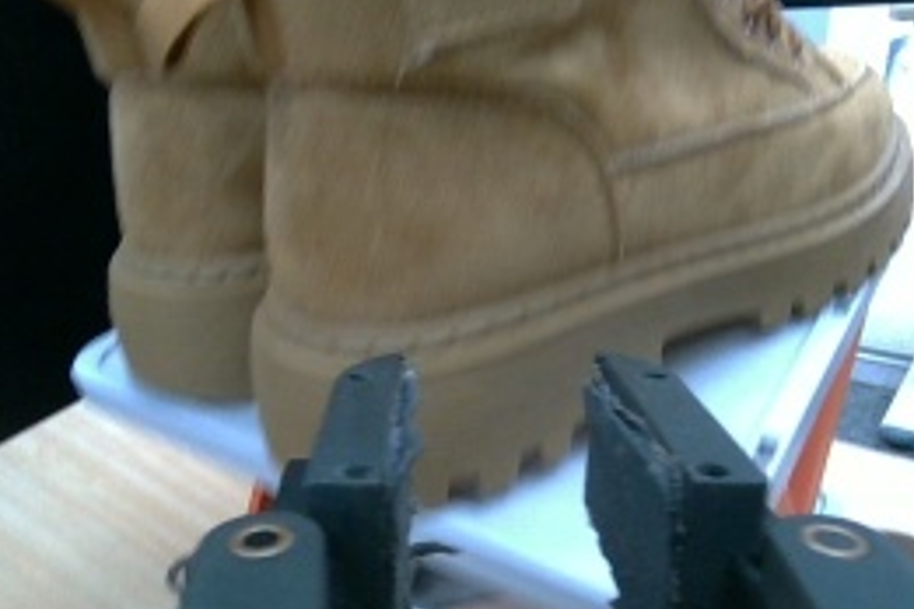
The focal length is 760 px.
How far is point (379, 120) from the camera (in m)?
0.16
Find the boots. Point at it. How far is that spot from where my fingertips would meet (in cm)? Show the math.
Where the fingertips would meet: pixel (496, 417), depth ≈ 11.2 cm
Boots: pixel (520, 166), depth ≈ 16.6 cm
Ahead = object depth - fingertip depth = 16.6 - 11.2 = 5.4 cm
Right of the fingertips ≈ 0.9 cm
Down from the fingertips ≈ -5.2 cm
Straight-line distance = √(ahead² + right² + down²) = √(5.4² + 0.9² + (-5.2)²) = 7.6 cm
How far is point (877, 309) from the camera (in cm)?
171.8
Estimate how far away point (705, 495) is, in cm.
7.1
